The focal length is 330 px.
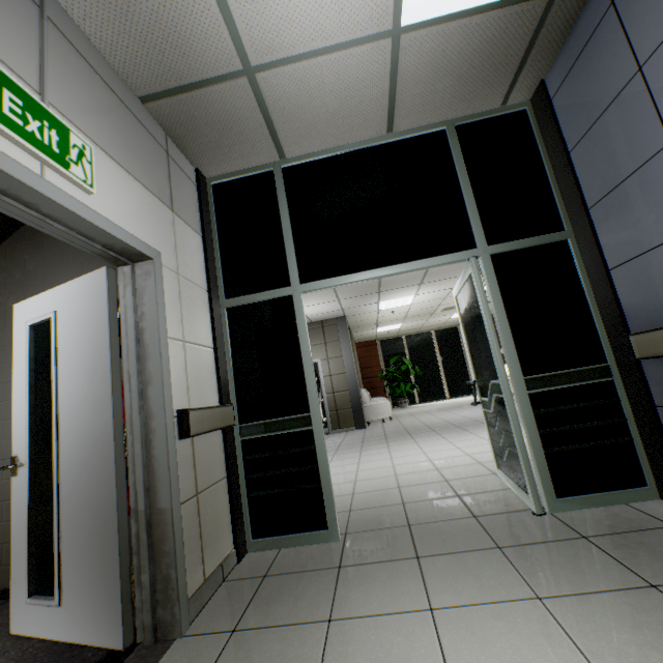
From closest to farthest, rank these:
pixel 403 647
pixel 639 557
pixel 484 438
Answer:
pixel 403 647, pixel 639 557, pixel 484 438

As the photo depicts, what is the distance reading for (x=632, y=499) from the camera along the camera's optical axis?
232cm

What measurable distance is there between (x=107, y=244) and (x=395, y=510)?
2.95 m

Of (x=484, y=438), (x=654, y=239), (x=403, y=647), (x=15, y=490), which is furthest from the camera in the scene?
(x=484, y=438)

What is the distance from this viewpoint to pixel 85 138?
173 centimetres

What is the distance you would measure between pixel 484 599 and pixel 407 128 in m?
3.42

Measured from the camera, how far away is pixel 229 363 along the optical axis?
285cm

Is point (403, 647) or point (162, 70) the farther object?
point (162, 70)

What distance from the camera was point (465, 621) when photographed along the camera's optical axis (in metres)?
1.49

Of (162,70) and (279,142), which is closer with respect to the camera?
(162,70)

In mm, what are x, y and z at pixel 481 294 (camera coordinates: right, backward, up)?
(1203, -2664, 296)

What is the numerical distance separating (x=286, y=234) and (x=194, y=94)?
1169 millimetres

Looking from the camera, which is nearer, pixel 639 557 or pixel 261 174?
pixel 639 557

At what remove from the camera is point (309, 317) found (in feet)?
30.7

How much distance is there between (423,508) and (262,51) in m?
3.62

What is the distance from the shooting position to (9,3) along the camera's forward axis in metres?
1.43

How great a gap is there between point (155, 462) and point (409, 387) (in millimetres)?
14491

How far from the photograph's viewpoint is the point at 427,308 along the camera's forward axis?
427 inches

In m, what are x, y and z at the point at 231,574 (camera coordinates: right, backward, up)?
(-0.69, -2.28, -1.67)

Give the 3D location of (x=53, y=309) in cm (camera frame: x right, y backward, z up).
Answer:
(-185, -220, 15)

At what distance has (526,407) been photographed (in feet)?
8.21

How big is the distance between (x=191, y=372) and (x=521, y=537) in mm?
2431

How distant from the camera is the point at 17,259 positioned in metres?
3.19
